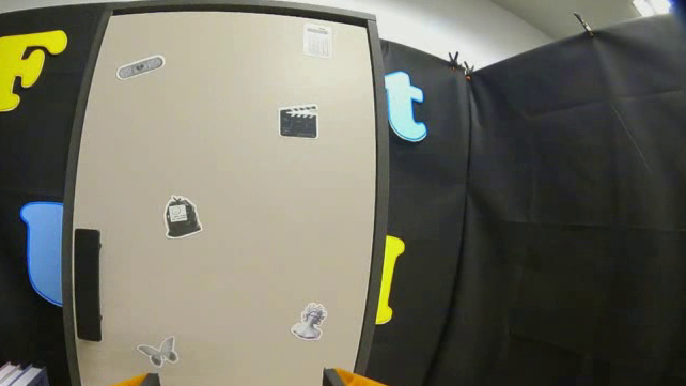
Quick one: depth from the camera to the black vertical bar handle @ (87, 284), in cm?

28.8 cm

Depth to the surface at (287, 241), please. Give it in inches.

14.4 in

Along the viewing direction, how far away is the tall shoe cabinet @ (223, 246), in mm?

344 mm

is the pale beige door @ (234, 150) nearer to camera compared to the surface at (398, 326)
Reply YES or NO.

YES

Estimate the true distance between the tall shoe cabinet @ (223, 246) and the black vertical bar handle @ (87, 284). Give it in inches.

6.4 in

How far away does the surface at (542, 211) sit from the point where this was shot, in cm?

87.6 cm

